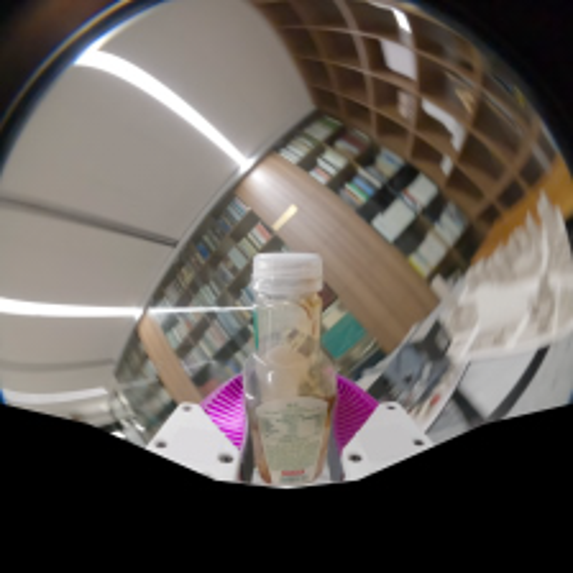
What margin of depth does point (126, 413) have over point (124, 149) (metres)?

2.0

Which one is closer up, point (431, 223) or point (251, 162)?

point (431, 223)

Point (249, 274) vs point (423, 272): is the first one farther from the camera?

yep

depth from camera for point (262, 213)
I need it in metres.

2.6

How far is point (423, 272) from point (249, 274) (metres)?

1.9

Report the point-to-point distance between point (126, 413) and point (251, 162). I need it in metres.

5.7

